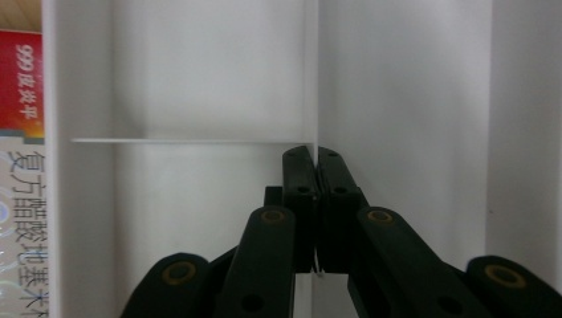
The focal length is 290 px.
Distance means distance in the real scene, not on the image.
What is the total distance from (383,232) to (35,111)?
113 mm

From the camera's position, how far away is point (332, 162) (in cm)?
9.7

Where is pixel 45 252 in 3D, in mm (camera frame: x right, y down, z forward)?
(-80, 32, 97)

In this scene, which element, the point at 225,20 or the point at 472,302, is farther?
the point at 225,20

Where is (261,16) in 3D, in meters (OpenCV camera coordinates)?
(-0.007, -0.055, 0.111)

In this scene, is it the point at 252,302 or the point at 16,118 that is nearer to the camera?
the point at 252,302

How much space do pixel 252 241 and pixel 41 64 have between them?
8.9cm

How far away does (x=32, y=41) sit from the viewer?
90 mm

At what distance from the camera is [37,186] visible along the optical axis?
9.4 centimetres

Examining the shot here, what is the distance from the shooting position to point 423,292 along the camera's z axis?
0.05 metres

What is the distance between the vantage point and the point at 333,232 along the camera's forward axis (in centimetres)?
8.0

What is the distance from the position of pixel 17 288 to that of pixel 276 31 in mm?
135

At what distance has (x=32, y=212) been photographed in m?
0.10

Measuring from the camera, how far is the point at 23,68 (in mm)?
92

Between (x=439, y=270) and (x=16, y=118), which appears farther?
(x=16, y=118)

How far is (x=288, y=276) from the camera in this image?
0.05 metres

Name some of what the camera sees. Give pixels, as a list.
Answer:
- thin upright divider wall (312, 65)
